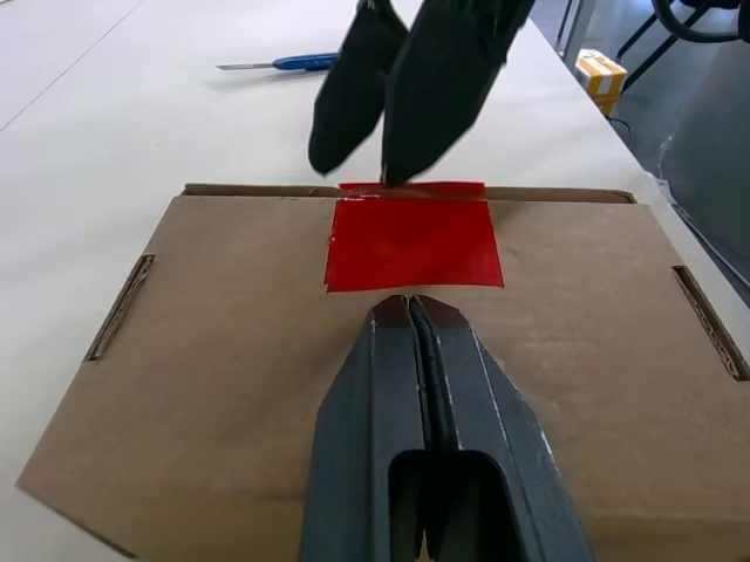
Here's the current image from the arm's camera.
The breadth of the red tape at (414, 244) is about 0.04 metres.
The nearer to the camera, of the blue cutter at (281, 63) and the red tape at (414, 244), is the red tape.
